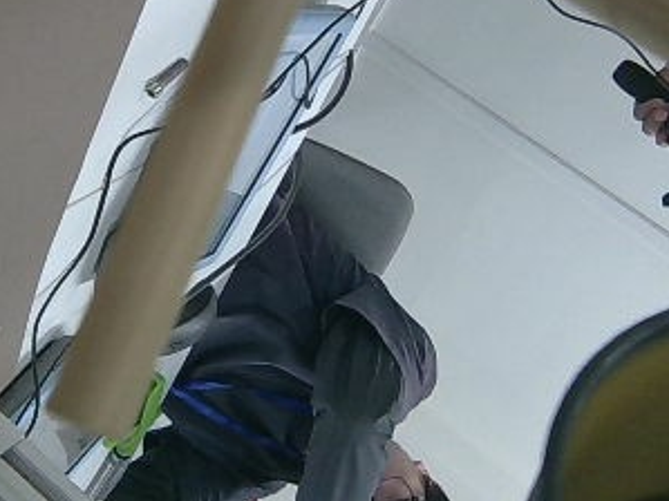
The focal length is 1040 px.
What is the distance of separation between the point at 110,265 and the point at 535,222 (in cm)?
244.6

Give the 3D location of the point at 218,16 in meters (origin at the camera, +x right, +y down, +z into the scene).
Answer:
(-0.013, -0.027, 0.118)

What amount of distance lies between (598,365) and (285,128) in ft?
2.871

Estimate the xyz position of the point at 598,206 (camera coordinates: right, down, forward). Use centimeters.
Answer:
(59.9, -10.3, 243.7)

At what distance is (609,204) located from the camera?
2427 millimetres

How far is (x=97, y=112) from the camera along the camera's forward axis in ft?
1.425

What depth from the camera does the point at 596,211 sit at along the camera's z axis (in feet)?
8.018

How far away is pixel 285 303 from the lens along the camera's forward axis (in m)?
1.429

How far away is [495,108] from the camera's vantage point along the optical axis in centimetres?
244.0

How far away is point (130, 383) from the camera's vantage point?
0.355 ft

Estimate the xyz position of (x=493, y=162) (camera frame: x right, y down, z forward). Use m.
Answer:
(0.373, -0.211, 2.492)

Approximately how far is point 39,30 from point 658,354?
0.269m

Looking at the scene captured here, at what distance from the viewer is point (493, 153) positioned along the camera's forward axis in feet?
8.144

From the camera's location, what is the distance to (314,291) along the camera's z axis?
1.421 m

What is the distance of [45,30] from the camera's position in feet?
1.155
